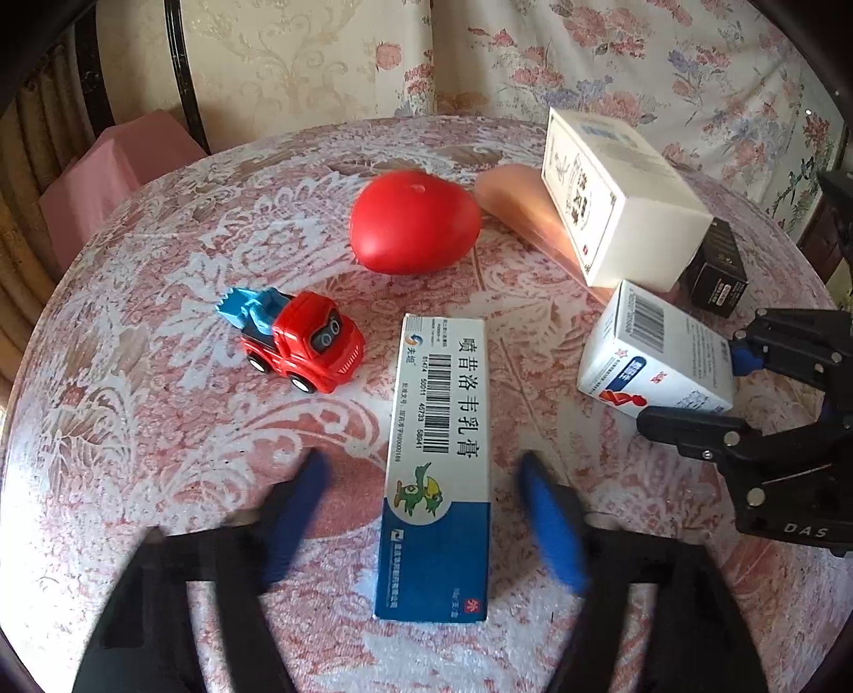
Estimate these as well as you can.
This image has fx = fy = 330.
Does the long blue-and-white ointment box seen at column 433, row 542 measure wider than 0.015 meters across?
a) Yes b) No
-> a
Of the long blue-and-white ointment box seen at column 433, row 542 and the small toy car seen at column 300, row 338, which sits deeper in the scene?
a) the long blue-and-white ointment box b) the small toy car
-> b
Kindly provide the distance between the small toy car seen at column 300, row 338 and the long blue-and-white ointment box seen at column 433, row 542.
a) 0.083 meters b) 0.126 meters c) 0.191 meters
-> a
